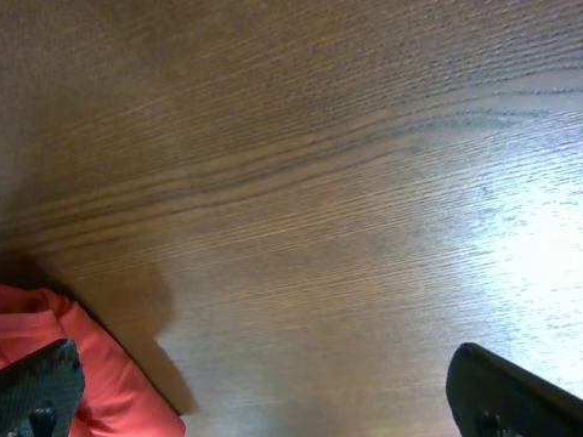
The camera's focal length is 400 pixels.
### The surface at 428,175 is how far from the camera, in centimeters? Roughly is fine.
22 cm

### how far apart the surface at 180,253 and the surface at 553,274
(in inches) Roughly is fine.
9 in

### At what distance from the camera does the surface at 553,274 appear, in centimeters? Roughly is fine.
24 cm

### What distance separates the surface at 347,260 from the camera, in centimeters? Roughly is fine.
25 cm

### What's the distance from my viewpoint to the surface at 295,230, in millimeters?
243 mm

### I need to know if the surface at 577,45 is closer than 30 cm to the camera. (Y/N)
Y

